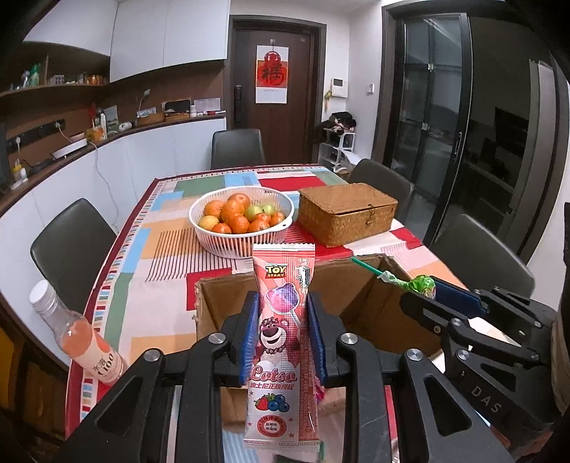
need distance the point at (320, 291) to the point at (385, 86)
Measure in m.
~1.917m

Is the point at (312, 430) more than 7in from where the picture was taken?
no

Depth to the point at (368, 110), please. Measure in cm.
~164.5cm

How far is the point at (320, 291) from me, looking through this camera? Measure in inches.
~10.6in

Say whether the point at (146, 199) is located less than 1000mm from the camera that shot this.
yes

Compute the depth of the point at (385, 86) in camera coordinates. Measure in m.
~1.340m

